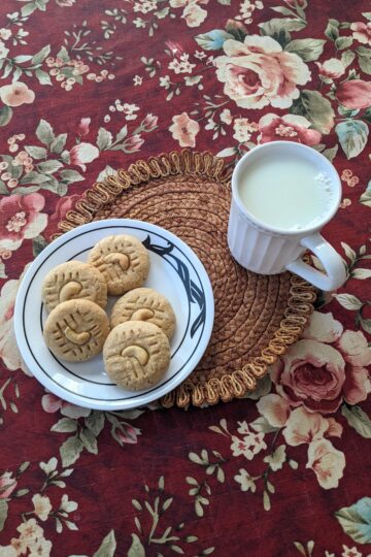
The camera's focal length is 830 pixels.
Question: how wide would u say the white ceramic plate located at (161, 276) is
I need it in centimeters.
Answer: 17.1cm.

Question: how wide would u say the white ribbed mug located at (282, 241) is
I need it in centimeters.
Answer: 9.5cm.

Question: how wide would u say the round cookie located at (136, 355) is
I need it in centimeters.
Answer: 5.7cm.

Question: What depth would a depth sensor at the camera report for the braided rope trivet located at (234, 287), in centimeters?
Answer: 74.4cm.

